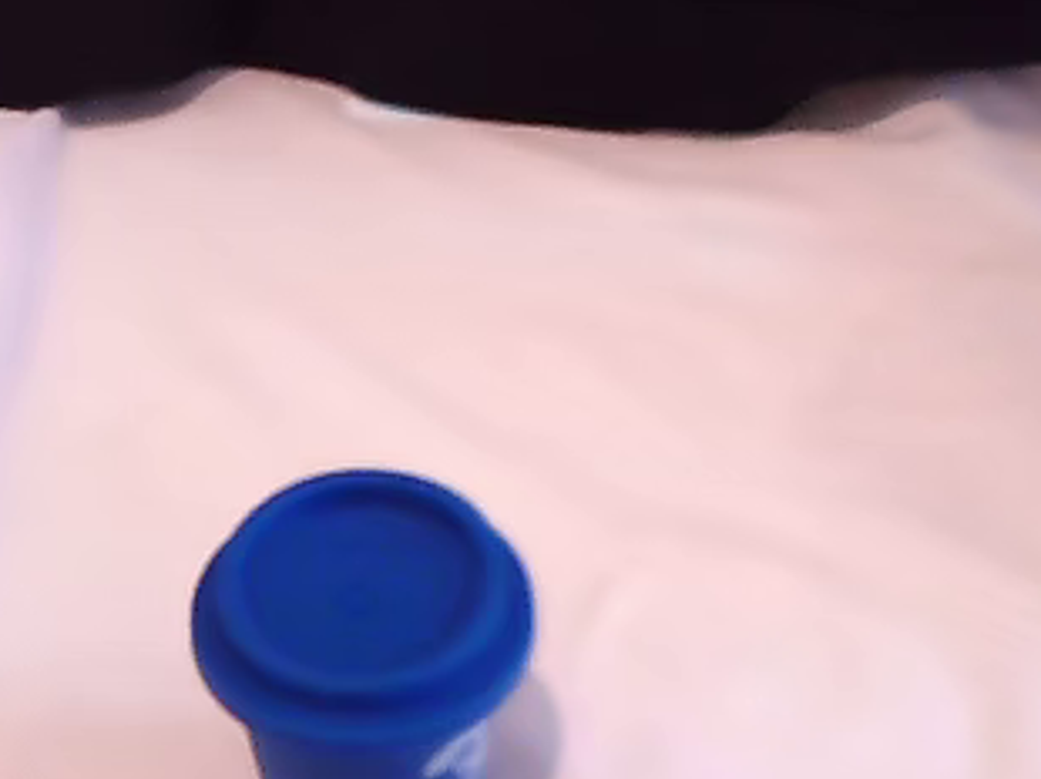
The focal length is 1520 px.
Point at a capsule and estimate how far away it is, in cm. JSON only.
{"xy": [367, 673], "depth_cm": 13.3}
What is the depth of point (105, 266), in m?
0.257
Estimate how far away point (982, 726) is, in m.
0.190
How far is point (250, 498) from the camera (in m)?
0.218
